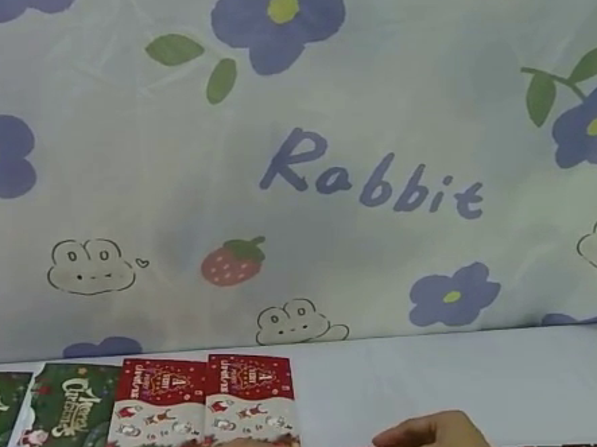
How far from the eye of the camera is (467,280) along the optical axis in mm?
766

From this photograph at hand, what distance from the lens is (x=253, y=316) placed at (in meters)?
0.76

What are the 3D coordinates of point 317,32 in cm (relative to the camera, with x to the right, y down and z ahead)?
(1.7, -18.6, 55.7)

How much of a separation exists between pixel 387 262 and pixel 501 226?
14.0cm

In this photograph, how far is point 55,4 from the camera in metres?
0.51

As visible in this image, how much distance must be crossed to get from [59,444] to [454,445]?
0.40m

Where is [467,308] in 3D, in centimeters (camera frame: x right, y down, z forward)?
(21.6, 12.2, 80.2)

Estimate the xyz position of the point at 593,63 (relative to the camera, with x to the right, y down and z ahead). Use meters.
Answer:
(0.291, -0.175, 0.625)

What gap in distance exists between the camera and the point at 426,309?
791 mm

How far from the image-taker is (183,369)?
744 millimetres

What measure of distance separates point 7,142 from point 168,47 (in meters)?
0.18

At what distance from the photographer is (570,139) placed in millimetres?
674

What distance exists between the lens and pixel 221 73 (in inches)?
22.18

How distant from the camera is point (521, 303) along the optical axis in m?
0.82

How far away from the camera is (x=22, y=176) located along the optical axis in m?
0.61
